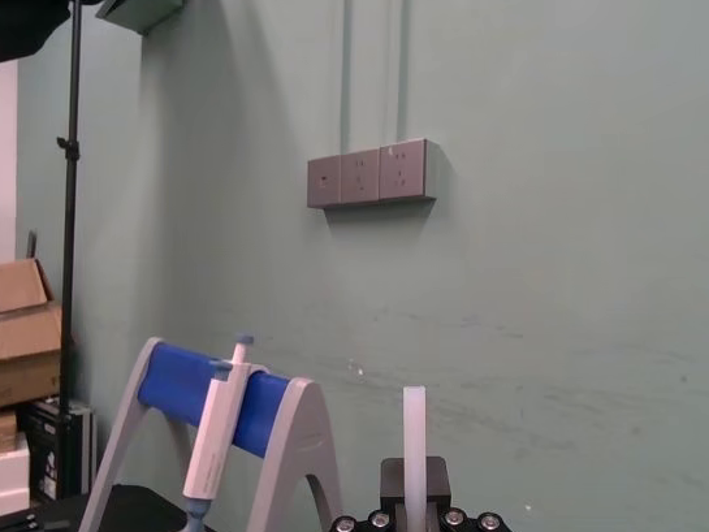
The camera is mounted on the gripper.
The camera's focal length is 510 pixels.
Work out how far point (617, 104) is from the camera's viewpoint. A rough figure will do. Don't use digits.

Six hundred seventeen millimetres

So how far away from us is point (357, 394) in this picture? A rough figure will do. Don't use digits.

Eight hundred eighty-five millimetres

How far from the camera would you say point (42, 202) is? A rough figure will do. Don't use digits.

Two thousand one hundred three millimetres

